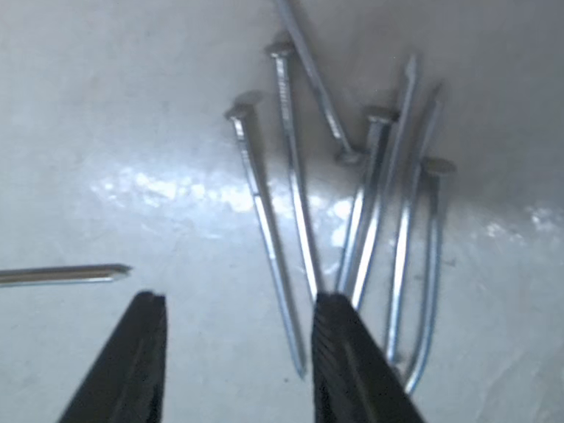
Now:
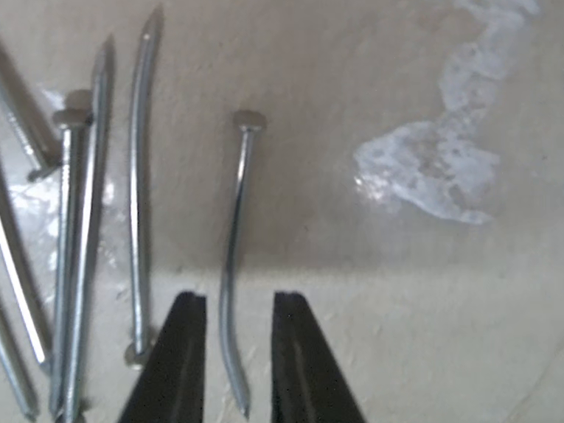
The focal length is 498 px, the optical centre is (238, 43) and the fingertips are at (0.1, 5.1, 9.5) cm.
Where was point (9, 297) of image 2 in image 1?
[294, 263]
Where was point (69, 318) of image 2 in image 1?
[346, 290]
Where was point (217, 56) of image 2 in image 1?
[513, 66]
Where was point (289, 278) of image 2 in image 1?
out of view
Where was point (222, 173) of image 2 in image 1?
[507, 176]
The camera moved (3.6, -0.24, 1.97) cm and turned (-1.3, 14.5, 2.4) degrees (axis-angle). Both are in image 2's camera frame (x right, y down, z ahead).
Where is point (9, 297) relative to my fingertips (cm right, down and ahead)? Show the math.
Match in image 1: (294, 263)
Lens distortion: small
With the camera's turn undone = (294, 263) rotated by (1.3, -14.5, -2.4) degrees = (176, 250)
Disparity in x = 176 - 9 = 167 px
Pixels from centre = 176 - 238 = -62 px
Depth = (focal length · move right - pixels from centre · move ahead) / disparity = (498 · 3.6 - (-62) · 1.97) / 167 = (1792.8 - (-122.14)) / 167 = 1914.94 / 167 = 11.5 cm
Right of the camera ≈ -5.2 cm
Down from the camera ≈ 5.4 cm
Offset = (right, down, depth) - fingertips = (-5.2, 5.4, 11.5) - (0.1, 5.1, 9.5) = (-5.3, 0.3, 2.0) cm
If I closed now, would that point be between the fingertips? no
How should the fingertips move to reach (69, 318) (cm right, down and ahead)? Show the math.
Match in image 1: (346, 290)
Lens distortion: small
With the camera's turn undone = (346, 290) rotated by (1.3, -14.5, -2.4) degrees = (227, 268)
Disparity in x = 227 - 69 = 158 px
Pixels from centre = 227 - 238 = -11 px
Depth = (focal length · move right - pixels from centre · move ahead) / disparity = (498 · 3.6 - (-11) · 1.97) / 158 = (1792.8 - (-21.67)) / 158 = 1814.47 / 158 = 11.5 cm
Right of the camera ≈ -3.9 cm
Down from the camera ≈ 5.9 cm
Offset = (right, down, depth) - fingertips = (-3.9, 5.9, 11.5) - (0.1, 5.1, 9.5) = (-4.0, 0.8, 2.0) cm
If I closed now, would that point be between the fingertips? maybe
